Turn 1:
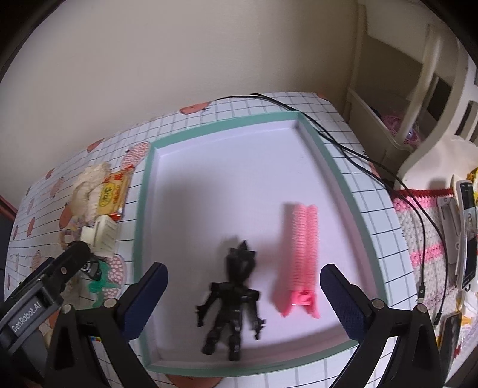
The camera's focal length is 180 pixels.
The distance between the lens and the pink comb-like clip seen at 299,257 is 0.150 meters.
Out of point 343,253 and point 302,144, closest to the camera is point 343,253.
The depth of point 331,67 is 0.288 meters.
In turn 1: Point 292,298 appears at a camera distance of 0.133 meters.
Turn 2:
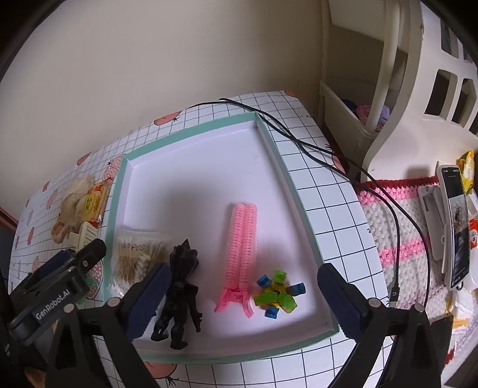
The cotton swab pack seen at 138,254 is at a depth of 0.167 meters.
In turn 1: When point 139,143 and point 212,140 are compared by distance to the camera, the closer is point 212,140.
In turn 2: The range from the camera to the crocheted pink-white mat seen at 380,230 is 0.172 meters.
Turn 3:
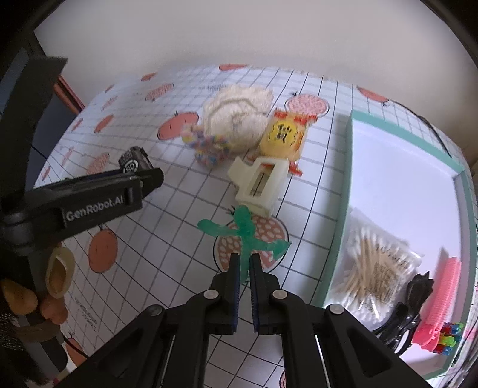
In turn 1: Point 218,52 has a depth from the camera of 0.271 meters.
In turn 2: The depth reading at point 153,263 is 0.165 meters.
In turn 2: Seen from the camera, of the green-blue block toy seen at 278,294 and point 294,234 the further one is point 294,234.
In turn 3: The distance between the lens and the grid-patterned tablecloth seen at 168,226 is 0.175 meters.
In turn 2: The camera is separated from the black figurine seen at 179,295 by 0.146 meters.
